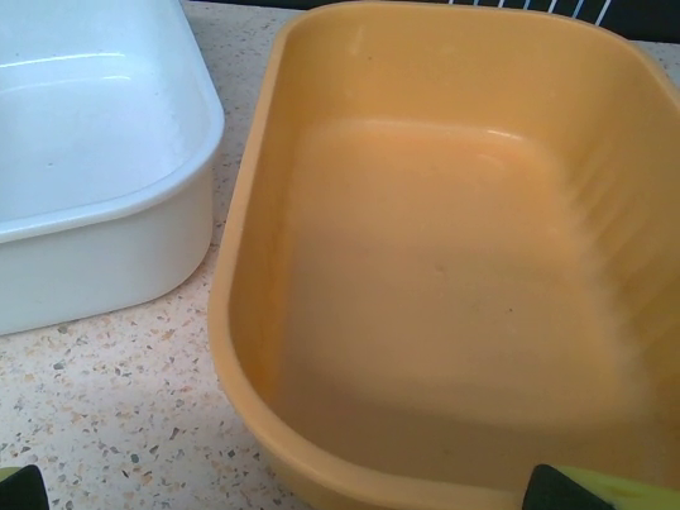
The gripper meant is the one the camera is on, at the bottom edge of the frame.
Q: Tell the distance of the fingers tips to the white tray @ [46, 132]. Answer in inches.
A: 10.3 in away.
